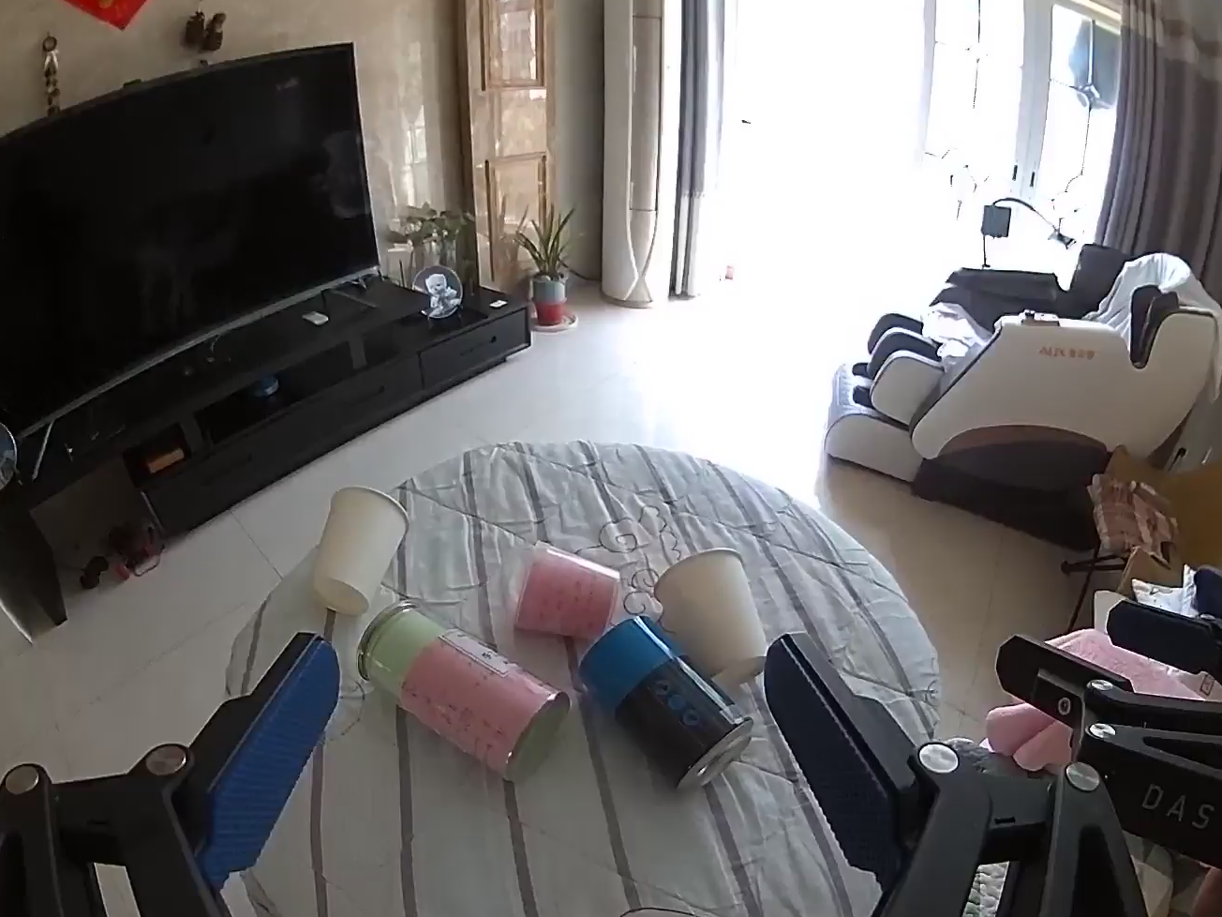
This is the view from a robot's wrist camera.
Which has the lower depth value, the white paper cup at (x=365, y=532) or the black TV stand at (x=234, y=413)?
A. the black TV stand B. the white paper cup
B
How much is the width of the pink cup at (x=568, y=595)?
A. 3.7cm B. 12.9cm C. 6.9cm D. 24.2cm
C
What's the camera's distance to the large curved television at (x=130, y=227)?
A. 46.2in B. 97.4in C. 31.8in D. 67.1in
A
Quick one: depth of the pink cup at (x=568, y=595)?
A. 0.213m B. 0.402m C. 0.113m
B
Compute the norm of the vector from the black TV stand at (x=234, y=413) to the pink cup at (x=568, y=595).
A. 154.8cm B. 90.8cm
A
